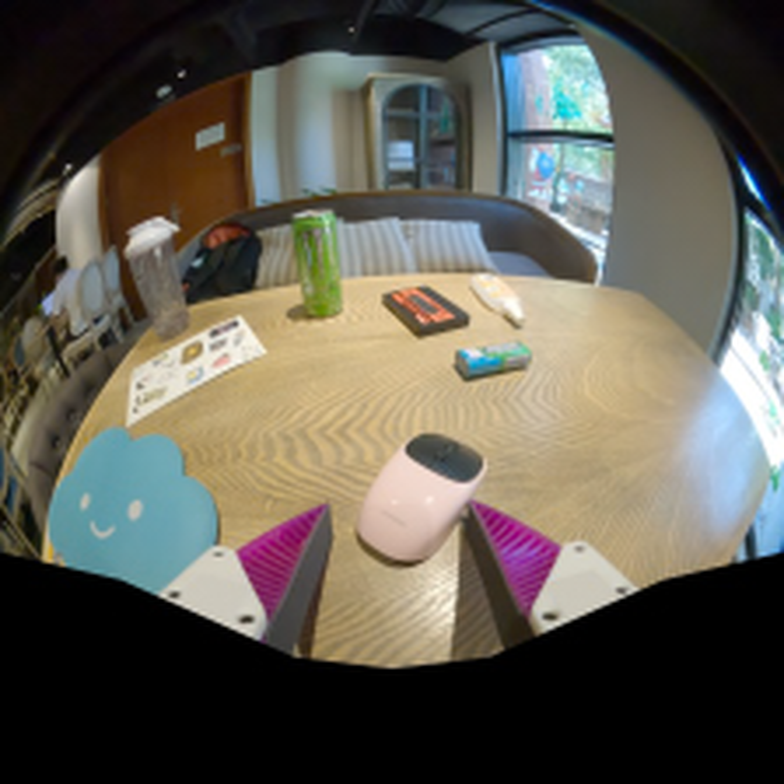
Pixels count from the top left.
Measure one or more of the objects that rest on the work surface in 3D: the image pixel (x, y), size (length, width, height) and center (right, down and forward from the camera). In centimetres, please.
pink computer mouse: [418, 495], [7.6, 5.0, 4.9], [1.8, 7.0, 18.1] cm

